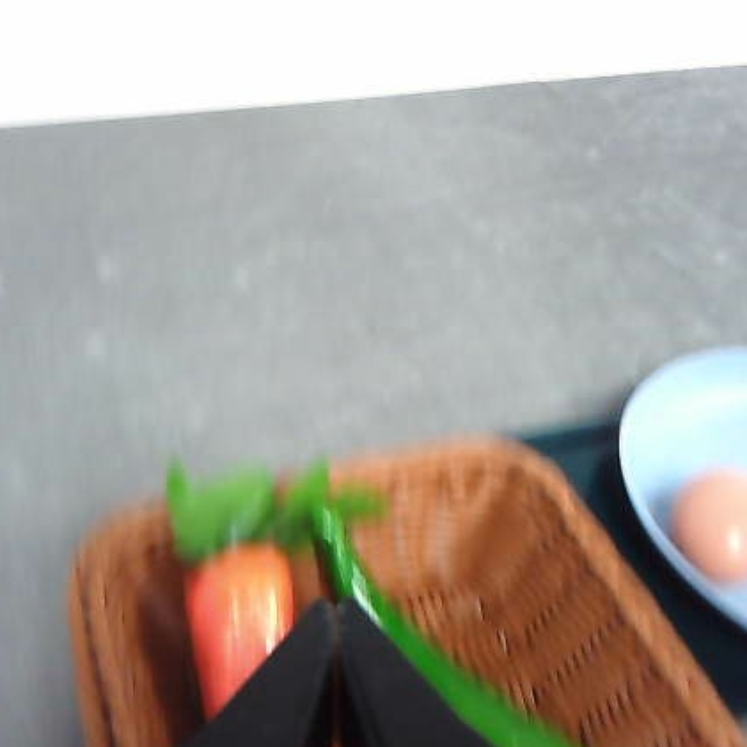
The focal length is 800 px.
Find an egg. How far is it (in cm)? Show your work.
Location: (726, 524)
Edges: (725, 469), (725, 582)
Apparent size = 582 − 469 = 113 px
True size ≈ 5.2 cm
Depth = focal length × true size ÷ apparent size = 800 × 5.2 ÷ 113 = 36.8 cm
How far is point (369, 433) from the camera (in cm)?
43.3
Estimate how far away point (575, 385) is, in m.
0.474
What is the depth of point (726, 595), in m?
0.369
